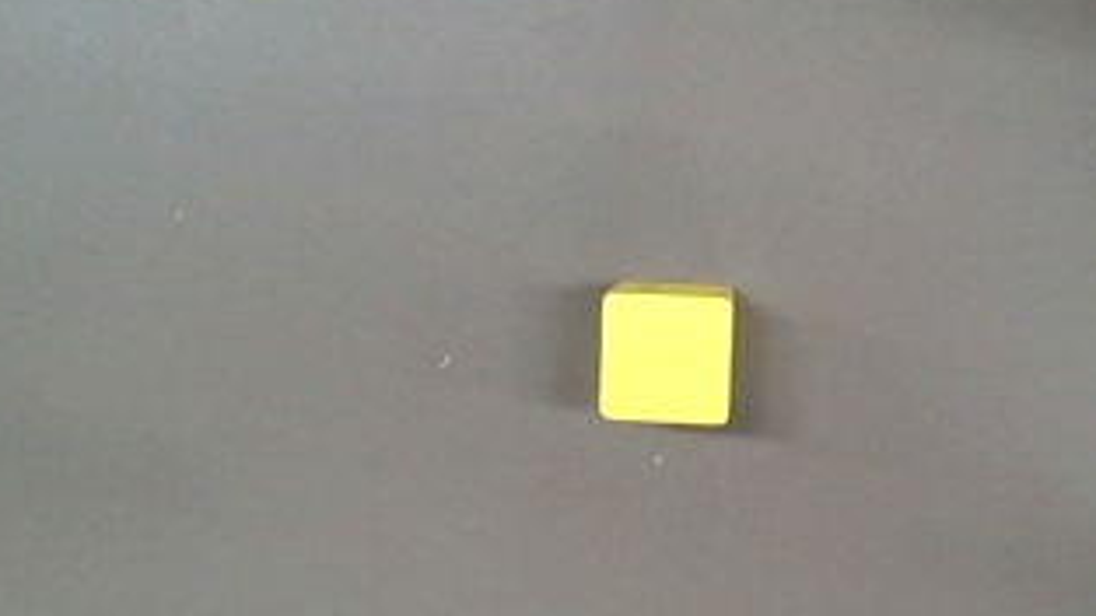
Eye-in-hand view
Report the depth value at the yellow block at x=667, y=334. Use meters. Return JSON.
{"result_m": 0.522}

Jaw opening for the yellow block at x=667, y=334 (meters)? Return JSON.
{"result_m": 0.048}

